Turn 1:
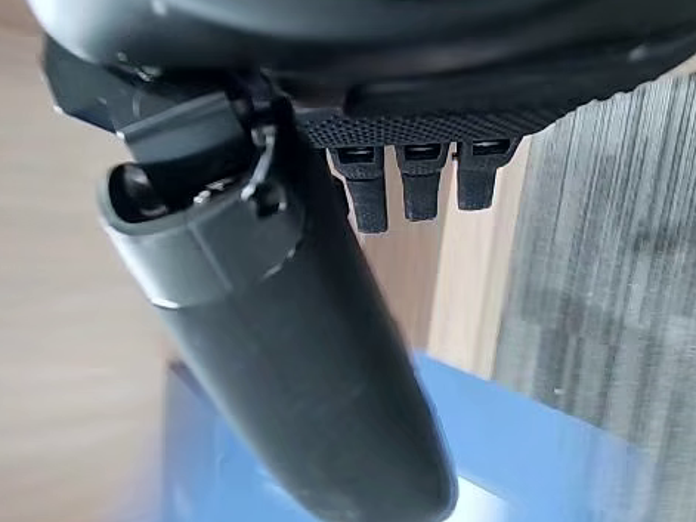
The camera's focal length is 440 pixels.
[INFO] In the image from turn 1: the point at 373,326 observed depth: 7.5 centimeters.
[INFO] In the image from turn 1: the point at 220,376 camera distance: 7.1 centimeters.
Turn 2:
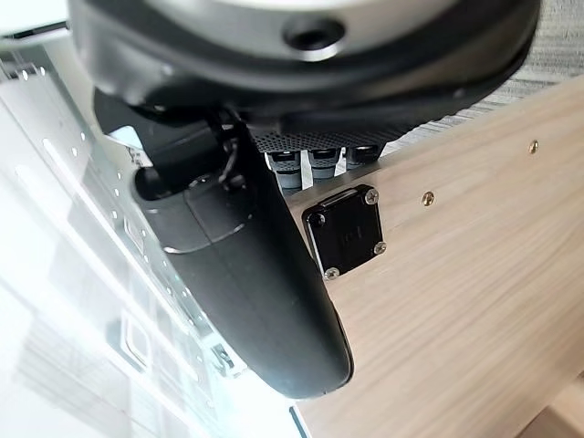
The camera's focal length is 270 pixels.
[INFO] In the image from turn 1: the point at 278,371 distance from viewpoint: 7.0 centimeters.
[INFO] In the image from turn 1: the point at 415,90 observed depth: 6.1 centimeters.
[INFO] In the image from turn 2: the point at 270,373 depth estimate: 8.5 centimeters.
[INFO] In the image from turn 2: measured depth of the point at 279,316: 7.4 centimeters.
